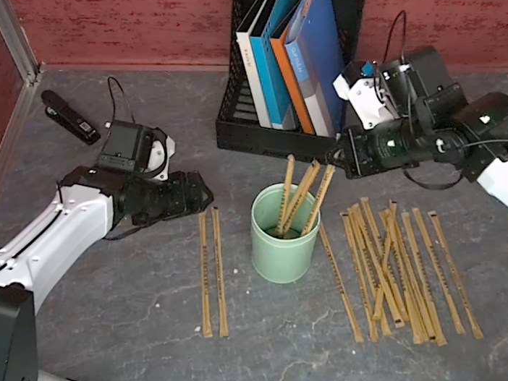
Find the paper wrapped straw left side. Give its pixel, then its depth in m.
(223, 332), 0.855 m
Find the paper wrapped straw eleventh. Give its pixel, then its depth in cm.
(398, 319), 85.0 cm
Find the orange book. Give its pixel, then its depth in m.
(278, 43), 0.867 m
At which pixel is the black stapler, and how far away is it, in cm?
(56, 106), 111.0 cm
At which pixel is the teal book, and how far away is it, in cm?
(271, 62), 89.6 cm
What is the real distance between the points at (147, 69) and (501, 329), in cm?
89.8
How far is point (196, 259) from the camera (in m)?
0.934
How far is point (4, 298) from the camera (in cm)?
44.3
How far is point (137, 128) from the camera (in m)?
0.717
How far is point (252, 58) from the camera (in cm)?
89.7
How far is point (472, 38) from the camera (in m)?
1.191
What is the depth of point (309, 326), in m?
0.861
